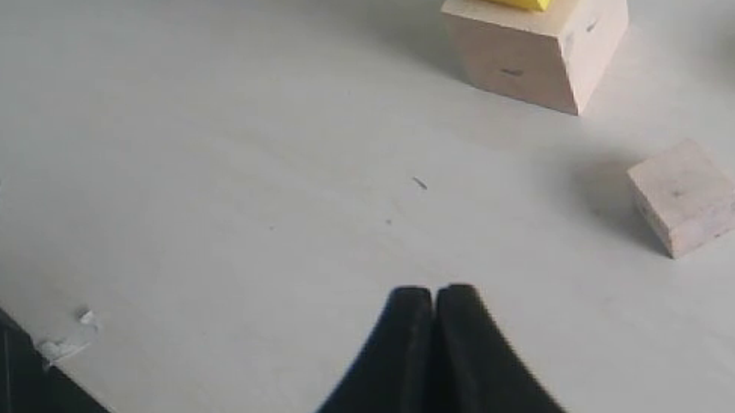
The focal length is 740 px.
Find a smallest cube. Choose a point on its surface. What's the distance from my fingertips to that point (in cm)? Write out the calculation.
Where the fingertips would meet: pixel (434, 344), depth: about 12.0 cm
Smallest cube: pixel (687, 198), depth: about 37.8 cm
Ahead = object depth - fingertip depth = 37.8 - 12.0 = 25.8 cm
Right of the fingertips: about 13.1 cm
Down from the fingertips: about -0.2 cm
Total distance = sqrt(ahead^2 + right^2 + down^2) = sqrt(25.8^2 + 13.1^2 + (-0.2)^2) = 28.9 cm
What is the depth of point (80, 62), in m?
0.683
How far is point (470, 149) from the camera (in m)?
0.489
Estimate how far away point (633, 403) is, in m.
0.374
